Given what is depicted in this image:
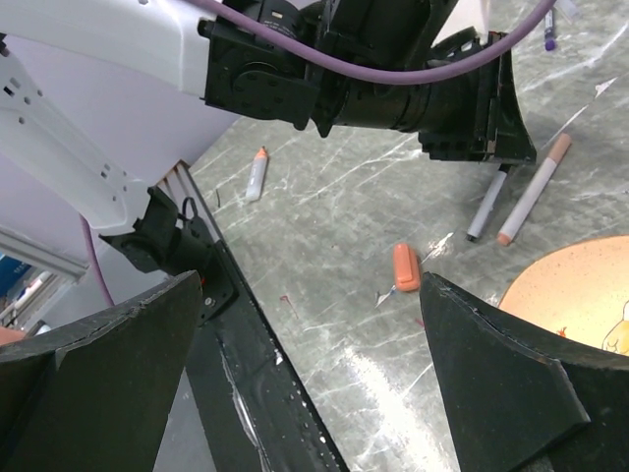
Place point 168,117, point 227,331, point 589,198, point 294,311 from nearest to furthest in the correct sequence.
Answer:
point 589,198 < point 294,311 < point 227,331 < point 168,117

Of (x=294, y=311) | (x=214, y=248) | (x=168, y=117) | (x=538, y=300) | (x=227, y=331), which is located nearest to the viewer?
(x=538, y=300)

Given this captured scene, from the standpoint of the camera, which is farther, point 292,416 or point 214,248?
point 214,248

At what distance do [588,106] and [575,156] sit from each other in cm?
6.0

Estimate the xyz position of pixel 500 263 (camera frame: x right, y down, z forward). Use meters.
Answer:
(0.159, 0.026, 0.342)

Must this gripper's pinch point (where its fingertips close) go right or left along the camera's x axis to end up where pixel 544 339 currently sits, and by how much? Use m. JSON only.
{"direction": "right", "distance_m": 0.053}

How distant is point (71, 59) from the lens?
593 mm

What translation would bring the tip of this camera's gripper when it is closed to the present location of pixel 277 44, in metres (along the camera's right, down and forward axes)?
(-0.021, -0.132, 0.082)

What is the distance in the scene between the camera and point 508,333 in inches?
3.36

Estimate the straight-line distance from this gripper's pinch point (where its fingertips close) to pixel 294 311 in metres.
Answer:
0.299

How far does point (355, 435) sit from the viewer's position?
1.107 ft

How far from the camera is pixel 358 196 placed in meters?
0.473

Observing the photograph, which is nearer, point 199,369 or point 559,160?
point 559,160

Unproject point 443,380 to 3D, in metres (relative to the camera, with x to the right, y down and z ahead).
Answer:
(0.038, 0.046, 0.121)

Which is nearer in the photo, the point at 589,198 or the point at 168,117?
the point at 589,198

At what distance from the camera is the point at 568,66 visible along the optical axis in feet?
1.324

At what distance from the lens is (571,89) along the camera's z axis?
38.9cm

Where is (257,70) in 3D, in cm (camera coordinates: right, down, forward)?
(-4.0, -10.2, 23.9)

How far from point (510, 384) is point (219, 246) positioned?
525mm

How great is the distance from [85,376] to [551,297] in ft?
1.020

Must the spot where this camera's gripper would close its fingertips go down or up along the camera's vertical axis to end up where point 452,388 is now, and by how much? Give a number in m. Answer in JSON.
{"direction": "down", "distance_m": 0.027}

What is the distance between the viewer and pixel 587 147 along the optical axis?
0.351 m

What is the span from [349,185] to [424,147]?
146 mm

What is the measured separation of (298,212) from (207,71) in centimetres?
28.6

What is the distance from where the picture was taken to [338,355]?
1.256 feet

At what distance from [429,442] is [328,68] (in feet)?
0.942

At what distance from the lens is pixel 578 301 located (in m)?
0.286
